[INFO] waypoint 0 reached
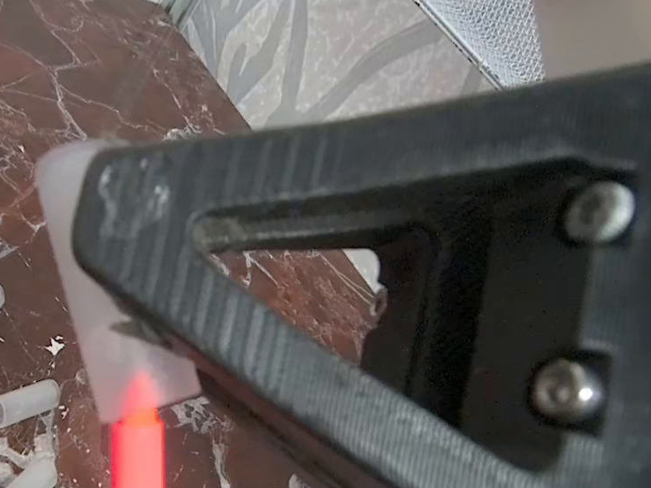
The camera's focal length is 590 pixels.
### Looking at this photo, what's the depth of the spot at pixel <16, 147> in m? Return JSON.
{"estimate_m": 0.406}

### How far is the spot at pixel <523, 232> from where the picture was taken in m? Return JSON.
{"estimate_m": 0.094}

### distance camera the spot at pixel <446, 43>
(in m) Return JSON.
{"estimate_m": 0.714}

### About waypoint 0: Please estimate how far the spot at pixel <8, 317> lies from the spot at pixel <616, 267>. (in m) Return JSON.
{"estimate_m": 0.308}

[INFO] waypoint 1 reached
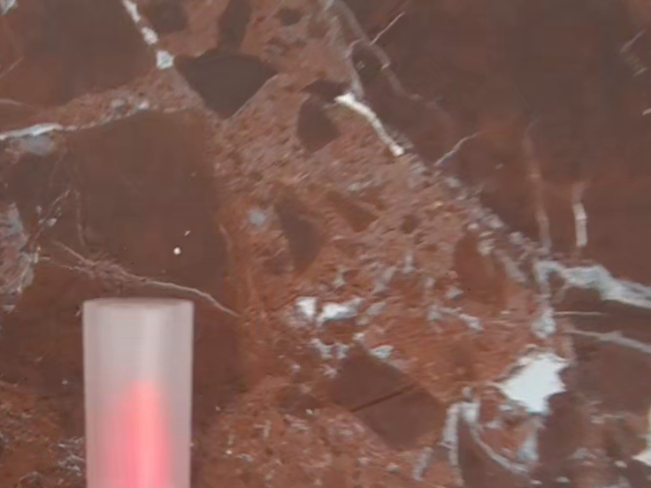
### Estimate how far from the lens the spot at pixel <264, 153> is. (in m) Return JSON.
{"estimate_m": 0.199}

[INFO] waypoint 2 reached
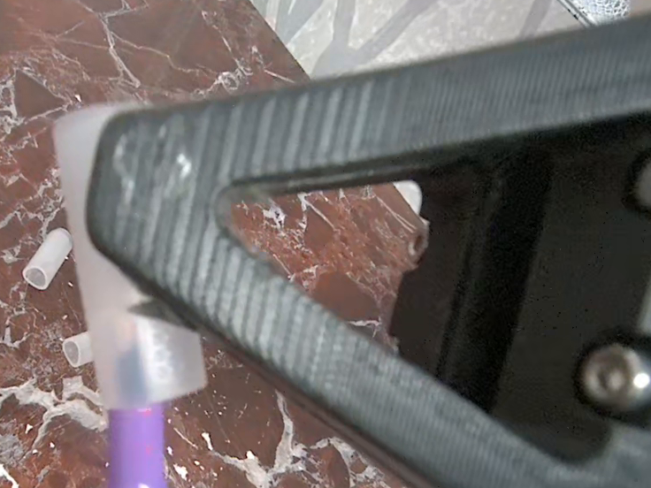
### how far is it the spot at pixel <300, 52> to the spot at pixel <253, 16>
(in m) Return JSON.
{"estimate_m": 0.099}

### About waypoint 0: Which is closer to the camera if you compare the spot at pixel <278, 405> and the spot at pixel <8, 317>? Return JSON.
{"estimate": "spot at pixel <278, 405>"}

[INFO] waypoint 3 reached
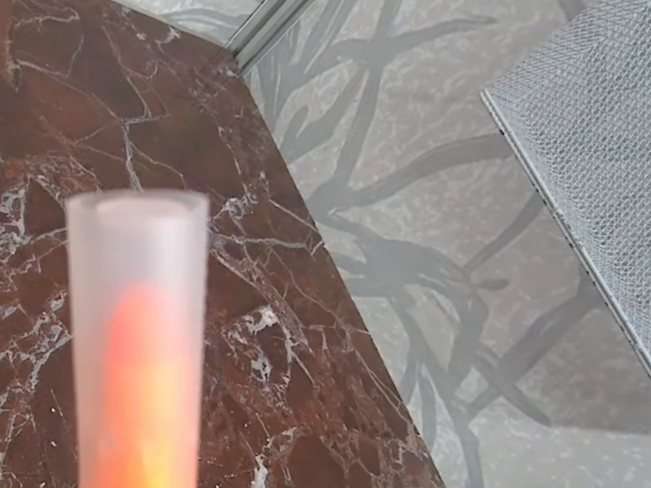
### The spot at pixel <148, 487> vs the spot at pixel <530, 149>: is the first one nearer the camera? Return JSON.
{"estimate": true}

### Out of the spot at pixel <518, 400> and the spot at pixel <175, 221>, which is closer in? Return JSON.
{"estimate": "spot at pixel <175, 221>"}

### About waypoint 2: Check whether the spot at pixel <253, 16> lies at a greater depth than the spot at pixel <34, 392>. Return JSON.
{"estimate": true}

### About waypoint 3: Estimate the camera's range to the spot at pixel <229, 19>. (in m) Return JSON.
{"estimate_m": 0.786}

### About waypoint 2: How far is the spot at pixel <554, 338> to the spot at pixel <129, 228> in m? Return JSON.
{"estimate_m": 0.055}

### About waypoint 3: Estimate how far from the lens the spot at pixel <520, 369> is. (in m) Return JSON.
{"estimate_m": 0.693}

